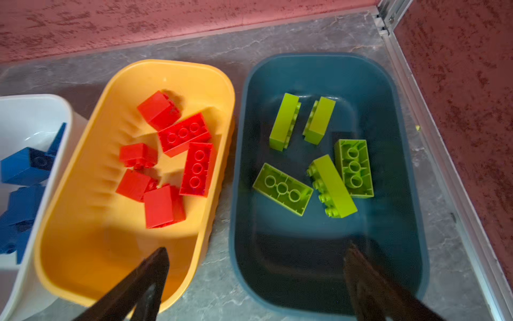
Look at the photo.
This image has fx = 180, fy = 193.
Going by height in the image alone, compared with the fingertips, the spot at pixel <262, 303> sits lower.
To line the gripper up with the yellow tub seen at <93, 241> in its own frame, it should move 19.0 centimeters to the left and 9.6 centimeters down.
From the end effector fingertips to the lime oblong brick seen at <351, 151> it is 18.5 centimeters.
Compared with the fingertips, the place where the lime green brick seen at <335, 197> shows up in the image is higher.
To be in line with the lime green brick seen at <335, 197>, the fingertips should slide 9.0 centimeters to the right.
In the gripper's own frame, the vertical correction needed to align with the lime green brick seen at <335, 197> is 3.7 centimeters down.
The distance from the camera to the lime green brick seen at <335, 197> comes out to 19.4 centimeters.
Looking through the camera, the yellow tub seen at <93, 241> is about 21.6 centimeters away.
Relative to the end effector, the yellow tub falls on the left.
